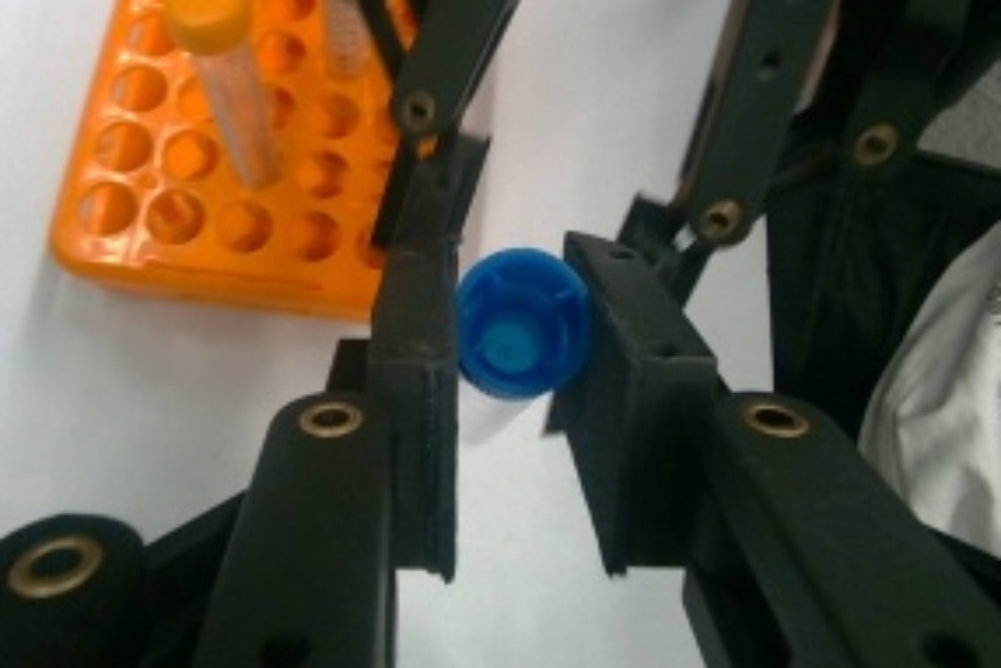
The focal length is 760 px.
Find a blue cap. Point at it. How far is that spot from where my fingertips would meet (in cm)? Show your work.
Where the fingertips would meet: pixel (502, 299), depth ≈ 11.4 cm
Blue cap: pixel (523, 292), depth ≈ 9.5 cm
Forward = object depth - fingertip depth = 9.5 - 11.4 = -1.9 cm
Right of the fingertips ≈ 0.1 cm
Down from the fingertips ≈ -0.2 cm
Distance = √(forward² + right² + down²) = √((-1.9)² + 0.1² + (-0.2)²) = 1.9 cm
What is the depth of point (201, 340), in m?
0.28
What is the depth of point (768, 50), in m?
0.11
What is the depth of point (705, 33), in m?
0.35
